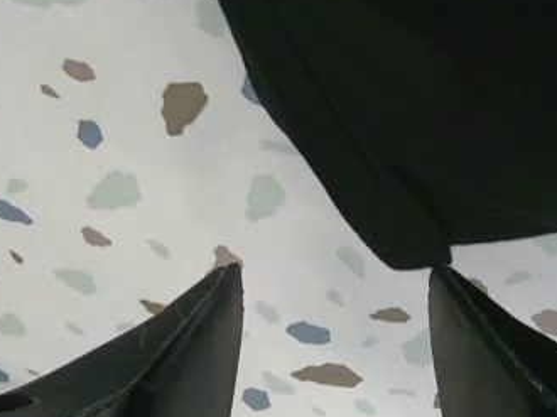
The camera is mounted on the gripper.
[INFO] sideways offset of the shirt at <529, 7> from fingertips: right by 4.4 cm
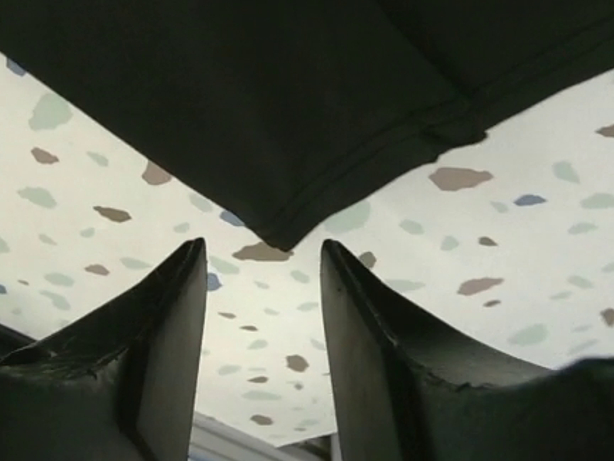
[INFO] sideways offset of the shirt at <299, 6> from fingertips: right by 1.0 cm
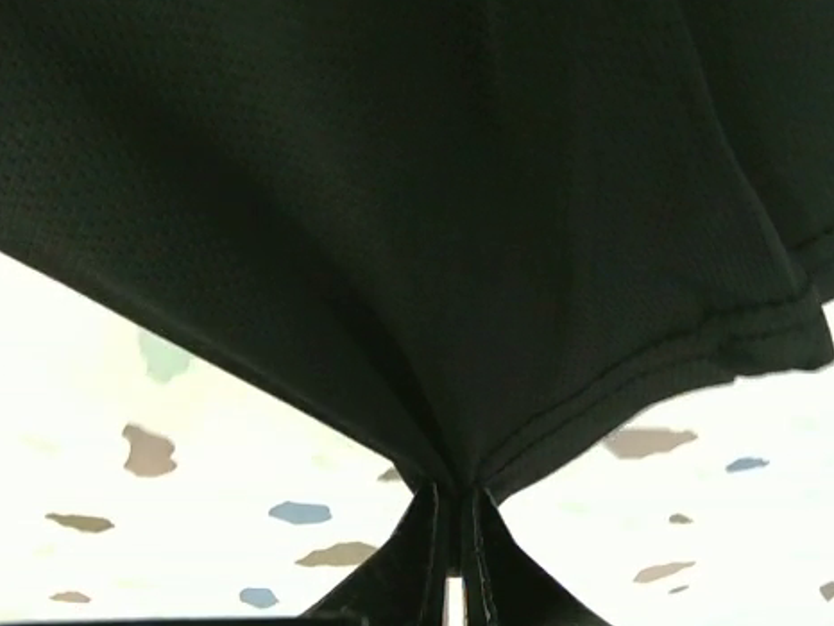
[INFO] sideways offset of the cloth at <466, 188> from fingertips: right by 0.2 cm
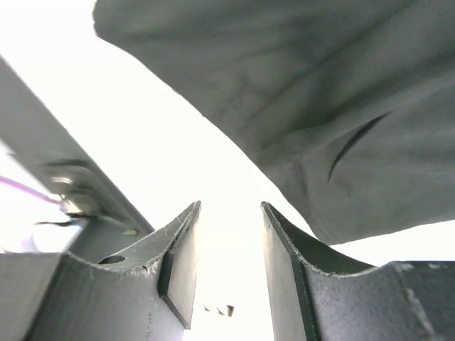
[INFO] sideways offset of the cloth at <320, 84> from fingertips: right by 4.7 cm
